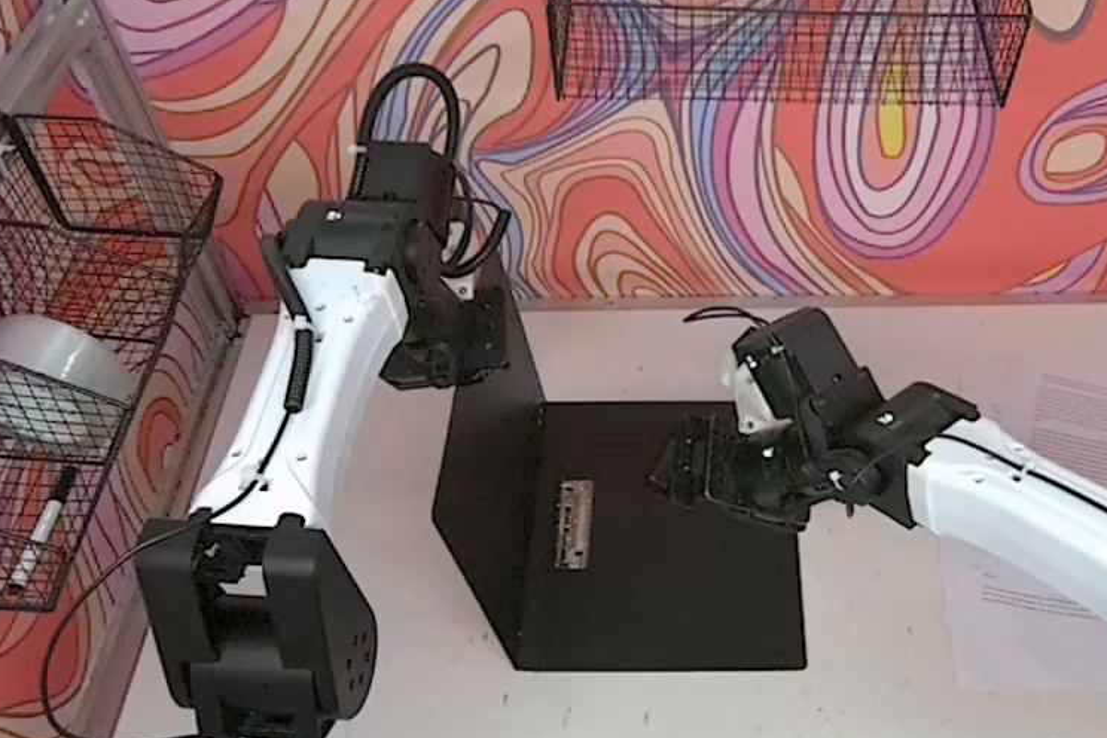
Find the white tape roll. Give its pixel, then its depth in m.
(67, 384), 0.713 m
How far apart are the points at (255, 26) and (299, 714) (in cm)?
71.5
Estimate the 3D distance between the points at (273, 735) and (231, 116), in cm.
72.1
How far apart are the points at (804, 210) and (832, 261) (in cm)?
8.0
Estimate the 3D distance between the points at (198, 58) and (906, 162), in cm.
71.0
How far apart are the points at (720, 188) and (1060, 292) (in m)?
0.426
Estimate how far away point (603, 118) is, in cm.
110.3
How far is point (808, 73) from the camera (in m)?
1.076
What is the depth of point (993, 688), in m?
0.938
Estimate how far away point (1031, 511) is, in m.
0.590
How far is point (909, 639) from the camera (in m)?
0.973
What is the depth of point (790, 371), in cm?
71.0
